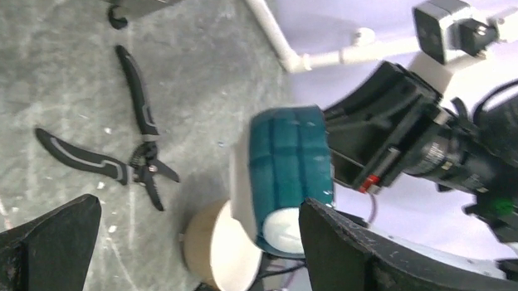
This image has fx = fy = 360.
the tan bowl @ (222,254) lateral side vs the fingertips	Right.
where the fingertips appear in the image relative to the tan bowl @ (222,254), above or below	Above.
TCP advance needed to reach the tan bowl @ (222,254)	107 millimetres.
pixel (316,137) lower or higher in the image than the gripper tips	Higher.
